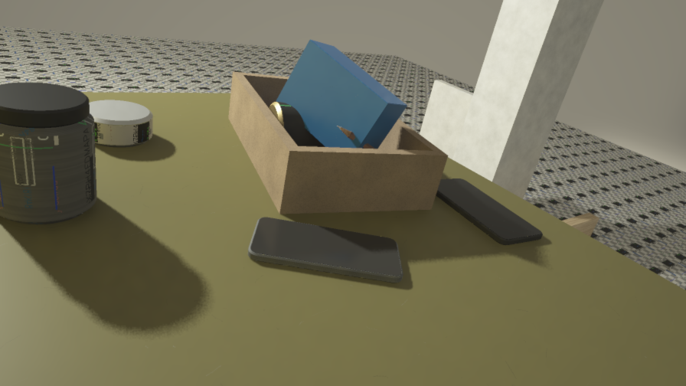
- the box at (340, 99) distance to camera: 58.2 cm.
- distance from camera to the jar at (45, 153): 38.9 cm.
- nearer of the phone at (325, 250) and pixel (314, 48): The phone at (325, 250).
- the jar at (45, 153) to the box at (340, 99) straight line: 31.9 cm.
